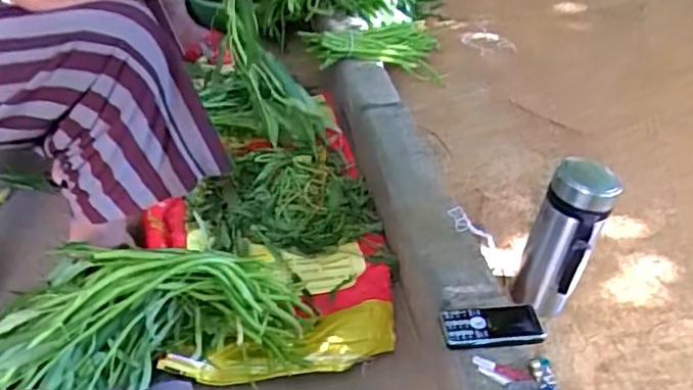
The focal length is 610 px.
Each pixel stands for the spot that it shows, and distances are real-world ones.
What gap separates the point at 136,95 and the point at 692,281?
88.3 cm

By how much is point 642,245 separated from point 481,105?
47.9 cm

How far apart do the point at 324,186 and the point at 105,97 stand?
50.7 centimetres

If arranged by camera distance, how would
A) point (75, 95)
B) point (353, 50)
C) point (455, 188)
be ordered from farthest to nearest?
point (353, 50)
point (455, 188)
point (75, 95)

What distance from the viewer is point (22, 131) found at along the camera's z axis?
0.745m

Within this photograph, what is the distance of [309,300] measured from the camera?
3.138 feet

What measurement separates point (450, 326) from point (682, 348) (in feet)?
1.206

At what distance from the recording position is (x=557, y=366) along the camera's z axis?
828mm

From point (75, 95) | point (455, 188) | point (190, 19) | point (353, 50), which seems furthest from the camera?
point (190, 19)

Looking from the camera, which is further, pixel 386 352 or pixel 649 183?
pixel 649 183

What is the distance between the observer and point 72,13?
26.05 inches

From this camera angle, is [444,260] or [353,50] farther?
[353,50]

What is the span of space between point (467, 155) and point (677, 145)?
1.490ft

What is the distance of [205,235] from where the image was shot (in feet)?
3.435

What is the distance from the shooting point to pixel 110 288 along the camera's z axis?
783 millimetres

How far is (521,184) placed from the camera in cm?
117.5

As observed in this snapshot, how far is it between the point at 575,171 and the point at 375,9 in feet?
3.151

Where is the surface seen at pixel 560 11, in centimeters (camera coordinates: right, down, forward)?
(65.7, -56.3, 188.2)

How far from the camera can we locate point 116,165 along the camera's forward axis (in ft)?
2.580

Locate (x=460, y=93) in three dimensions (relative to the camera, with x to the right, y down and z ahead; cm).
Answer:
(26.8, -23.9, 143.9)

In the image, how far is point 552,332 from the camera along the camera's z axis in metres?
0.879

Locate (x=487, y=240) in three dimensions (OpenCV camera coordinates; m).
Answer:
(0.235, 0.076, 1.024)

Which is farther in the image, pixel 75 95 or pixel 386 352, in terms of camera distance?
pixel 386 352
